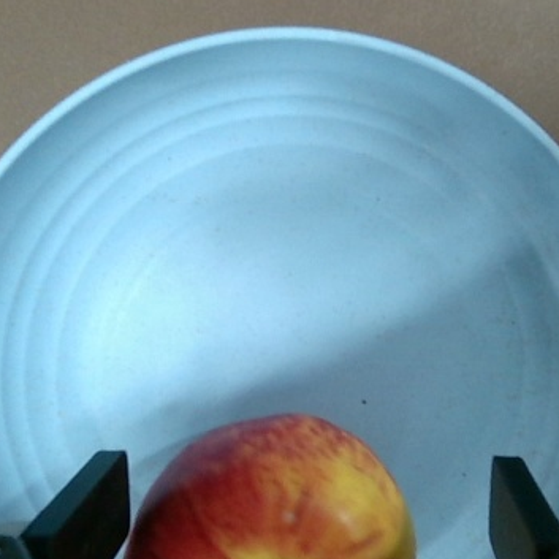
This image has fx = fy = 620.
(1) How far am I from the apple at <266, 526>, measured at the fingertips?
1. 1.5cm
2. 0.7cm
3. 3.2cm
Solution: 3. 3.2cm
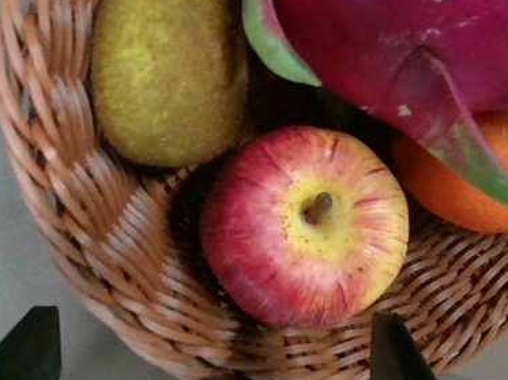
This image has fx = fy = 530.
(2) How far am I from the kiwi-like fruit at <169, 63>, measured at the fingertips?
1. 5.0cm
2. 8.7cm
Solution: 2. 8.7cm
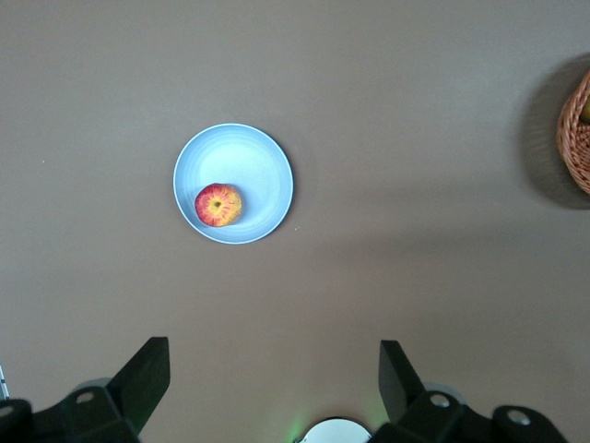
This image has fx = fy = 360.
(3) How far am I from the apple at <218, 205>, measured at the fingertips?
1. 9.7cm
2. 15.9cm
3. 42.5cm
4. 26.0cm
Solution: 3. 42.5cm
